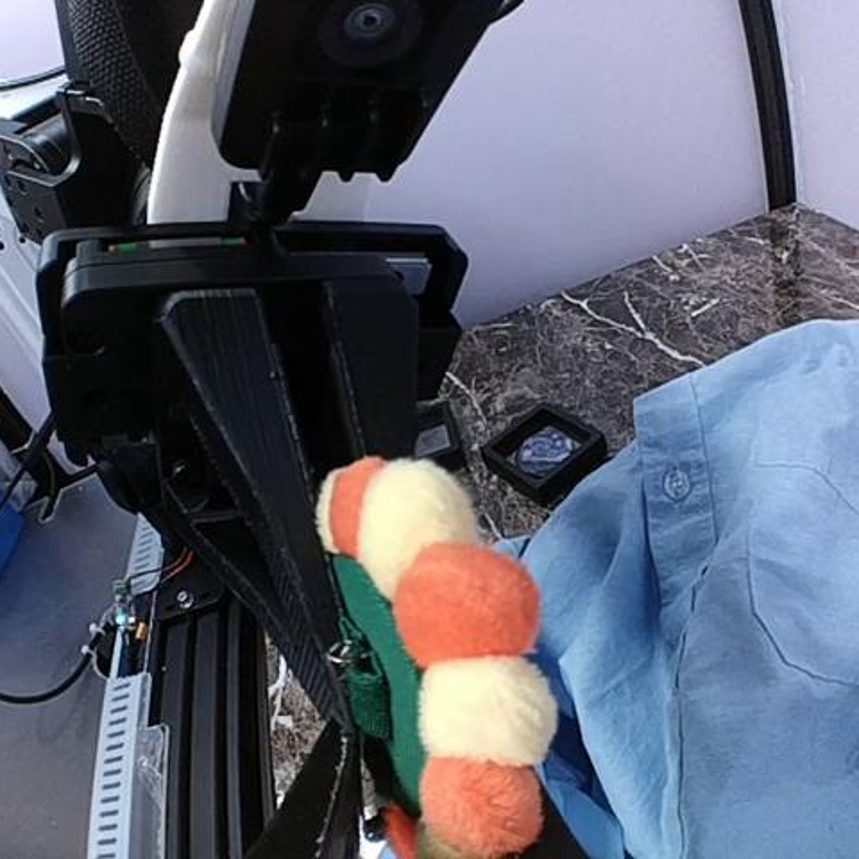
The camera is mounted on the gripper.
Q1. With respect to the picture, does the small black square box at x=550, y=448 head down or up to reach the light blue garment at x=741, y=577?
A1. Down.

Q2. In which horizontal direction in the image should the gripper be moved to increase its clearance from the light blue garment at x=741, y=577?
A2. Left.

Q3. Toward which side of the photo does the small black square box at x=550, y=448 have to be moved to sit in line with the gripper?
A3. Left.

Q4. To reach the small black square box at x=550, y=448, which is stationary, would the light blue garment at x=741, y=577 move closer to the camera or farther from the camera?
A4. Farther.

